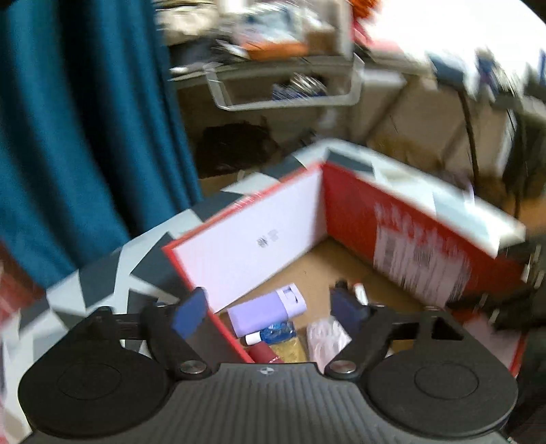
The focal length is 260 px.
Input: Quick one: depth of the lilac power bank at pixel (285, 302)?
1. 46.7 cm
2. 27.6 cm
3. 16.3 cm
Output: 2
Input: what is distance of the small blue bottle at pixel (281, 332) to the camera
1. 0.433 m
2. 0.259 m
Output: 2
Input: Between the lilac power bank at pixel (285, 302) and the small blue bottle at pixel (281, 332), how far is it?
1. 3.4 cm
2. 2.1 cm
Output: 1
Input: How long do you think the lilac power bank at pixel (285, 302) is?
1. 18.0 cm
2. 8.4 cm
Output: 2
